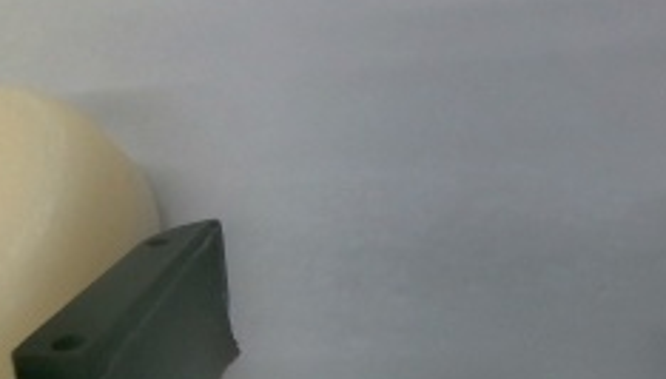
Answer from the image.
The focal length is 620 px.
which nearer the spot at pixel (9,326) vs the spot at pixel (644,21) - The spot at pixel (9,326).
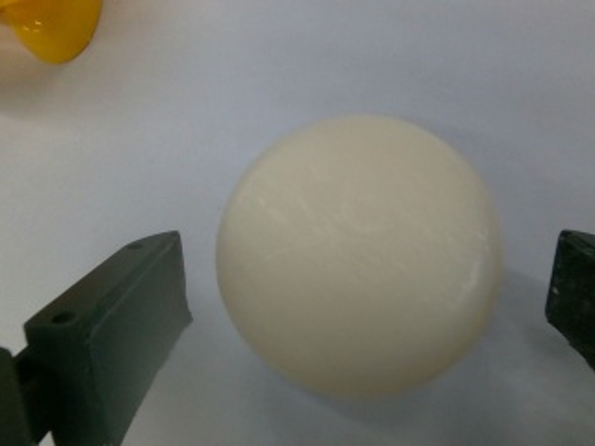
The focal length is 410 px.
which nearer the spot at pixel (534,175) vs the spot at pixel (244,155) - The spot at pixel (534,175).
